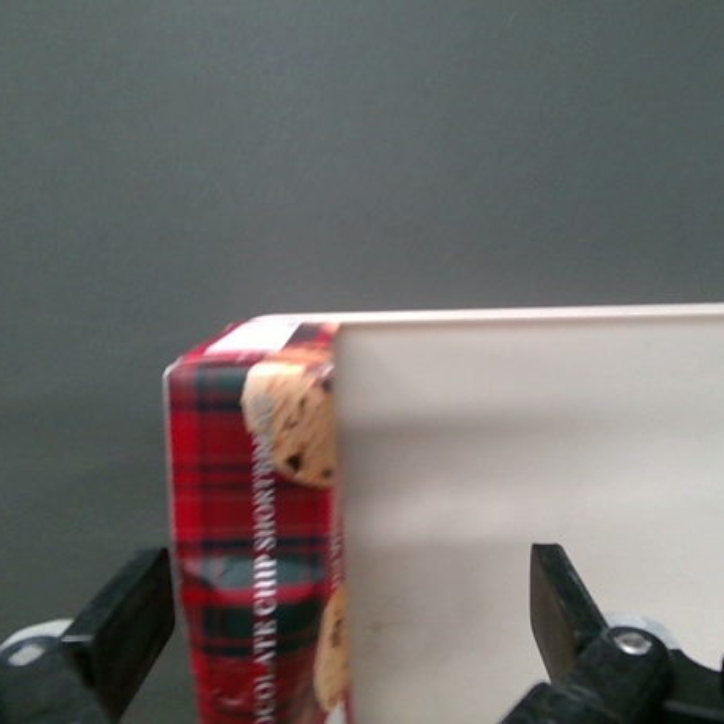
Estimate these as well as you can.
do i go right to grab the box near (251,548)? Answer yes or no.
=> No.
